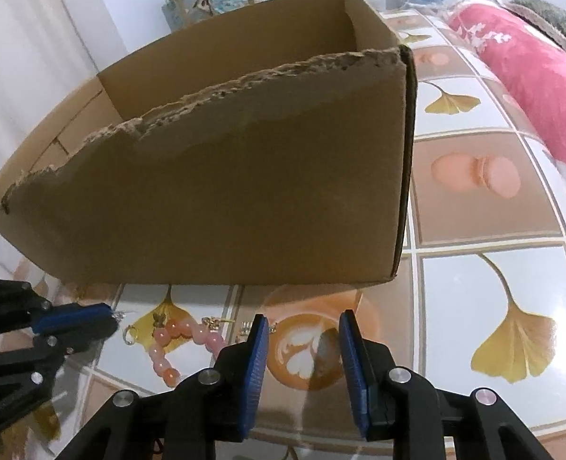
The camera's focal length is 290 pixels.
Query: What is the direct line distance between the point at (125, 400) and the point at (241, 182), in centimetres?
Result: 7.6 cm
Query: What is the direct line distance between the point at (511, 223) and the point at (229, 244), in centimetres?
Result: 15.0 cm
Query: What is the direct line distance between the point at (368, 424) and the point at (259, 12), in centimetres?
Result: 29.5 cm
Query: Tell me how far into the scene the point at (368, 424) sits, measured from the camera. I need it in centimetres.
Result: 5.9 cm
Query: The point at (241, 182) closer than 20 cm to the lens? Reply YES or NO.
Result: YES
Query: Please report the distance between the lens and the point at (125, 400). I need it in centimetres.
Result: 6.1 cm
